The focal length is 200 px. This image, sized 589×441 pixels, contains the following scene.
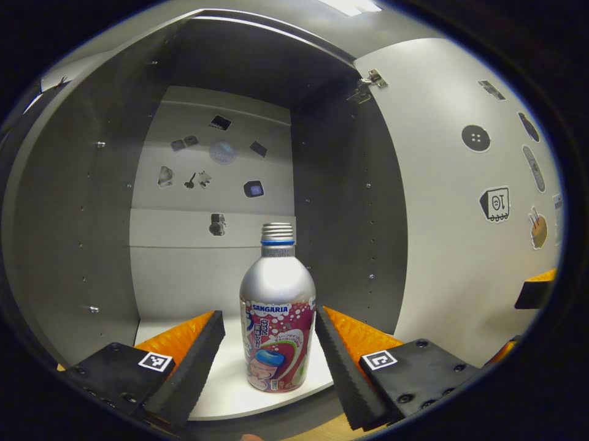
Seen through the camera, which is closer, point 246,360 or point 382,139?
point 246,360

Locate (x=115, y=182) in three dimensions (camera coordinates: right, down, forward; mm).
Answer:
(-223, -58, 167)

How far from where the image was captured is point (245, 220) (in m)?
0.384

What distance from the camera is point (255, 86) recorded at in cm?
38.1

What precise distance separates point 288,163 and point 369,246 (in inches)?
12.06

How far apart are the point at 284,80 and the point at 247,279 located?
482mm

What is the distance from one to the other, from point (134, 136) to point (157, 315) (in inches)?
14.39

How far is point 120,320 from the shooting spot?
139 mm

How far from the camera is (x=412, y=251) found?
22.4cm

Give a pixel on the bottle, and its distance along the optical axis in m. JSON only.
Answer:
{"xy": [277, 318], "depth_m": 0.127}

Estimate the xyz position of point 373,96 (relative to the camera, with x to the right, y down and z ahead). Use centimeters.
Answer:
(15.0, -24.5, 26.0)

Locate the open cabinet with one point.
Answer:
(79, 202)

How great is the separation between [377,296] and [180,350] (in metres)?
0.277

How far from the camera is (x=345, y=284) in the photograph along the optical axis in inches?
12.75

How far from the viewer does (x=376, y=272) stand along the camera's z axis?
275 mm

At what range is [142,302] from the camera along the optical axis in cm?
24.8

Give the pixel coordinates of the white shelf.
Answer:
(232, 380)

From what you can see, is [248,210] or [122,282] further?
[248,210]

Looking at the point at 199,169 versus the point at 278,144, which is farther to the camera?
the point at 278,144

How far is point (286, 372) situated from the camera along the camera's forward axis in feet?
0.410
